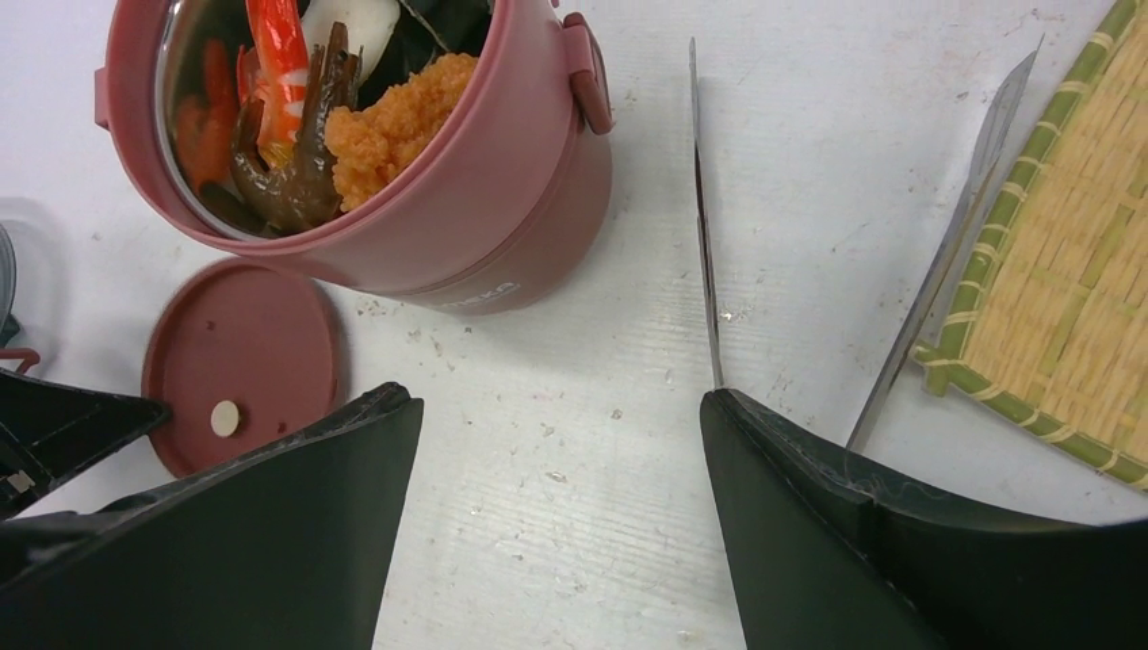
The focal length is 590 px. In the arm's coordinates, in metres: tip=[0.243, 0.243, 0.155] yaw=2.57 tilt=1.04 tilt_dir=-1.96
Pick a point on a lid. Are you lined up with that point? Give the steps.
Lid: at (245, 359)
Where the gripper would land if lowered straight down: (651, 400)
Offset right in the picture ≈ -0.251 m
Offset up in the picture ≈ 0.024 m
Picture right, in the arm's axes = (cos(yaw), sin(yaw)) = (cos(2.57), sin(2.57)) = (-0.841, 0.541)
Picture up, in the arm's axes = (-sin(yaw), cos(yaw)) = (-0.541, -0.841)
Move = offset right · picture right + offset up · picture up = -0.251 · (-0.841, 0.541) + 0.024 · (-0.541, -0.841) = (0.198, -0.156) m
Target = tip + move = (0.243, 0.243) + (0.198, -0.156) = (0.441, 0.087) m
Length of the move = √(0.198² + (-0.156)²) = 0.252 m
Lined up (within 0.02 m)? 0.252 ≥ 0.02, so no
